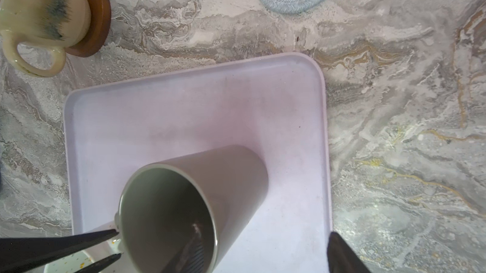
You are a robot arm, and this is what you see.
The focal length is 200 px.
> The dark wooden coaster at [87, 46]: how do the jaws need to move on all three axes to get there?
Options: left 255 mm, down 56 mm, forward 249 mm | left 255 mm, up 56 mm, forward 249 mm | right 255 mm, down 56 mm, forward 249 mm | right 255 mm, up 56 mm, forward 249 mm
left 255 mm, up 56 mm, forward 249 mm
> Which way should I jog the tool to line it up with the beige mug at [29, 1], left or right?
Options: right | left
left
> 110 mm forward along the gripper axis — would that still leave it short of the tray at [254, 103]?
Options: No | Yes
Yes
> Tell me how to nudge the arm so it's aiming right at the tray at [254, 103].
left 10 mm, up 9 mm
> How far forward until the jaws are level with the beige mug at [29, 1]?
Options: 189 mm | 1599 mm | 785 mm | 385 mm
189 mm
